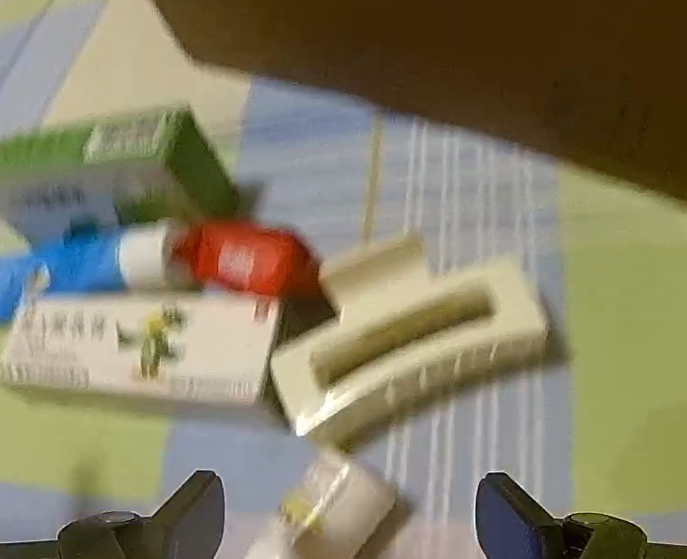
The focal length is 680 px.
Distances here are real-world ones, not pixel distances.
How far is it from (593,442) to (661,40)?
0.123 meters

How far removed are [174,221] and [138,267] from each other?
2.6cm

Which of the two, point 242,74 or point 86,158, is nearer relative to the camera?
point 86,158

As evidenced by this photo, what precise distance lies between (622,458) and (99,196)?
0.222 m

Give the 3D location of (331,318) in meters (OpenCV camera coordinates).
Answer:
(-0.004, 0.013, 0.240)

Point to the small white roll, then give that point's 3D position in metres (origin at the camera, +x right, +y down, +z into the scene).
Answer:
[320,528], at (-0.007, 0.072, 0.191)

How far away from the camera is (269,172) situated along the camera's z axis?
0.301 metres

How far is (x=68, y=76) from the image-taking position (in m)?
0.396

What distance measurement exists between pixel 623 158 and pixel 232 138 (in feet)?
0.582

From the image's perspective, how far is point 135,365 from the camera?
0.771 ft

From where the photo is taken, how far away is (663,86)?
19.2 cm

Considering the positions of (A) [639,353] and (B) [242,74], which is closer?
(A) [639,353]

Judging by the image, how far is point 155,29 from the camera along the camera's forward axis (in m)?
0.392

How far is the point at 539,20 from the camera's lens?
0.660 feet

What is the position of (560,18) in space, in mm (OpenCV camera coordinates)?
(66, -81, 195)

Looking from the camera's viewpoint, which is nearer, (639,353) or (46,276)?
(639,353)

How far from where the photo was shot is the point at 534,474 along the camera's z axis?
7.92 inches

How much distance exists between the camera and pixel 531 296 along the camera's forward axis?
207 mm
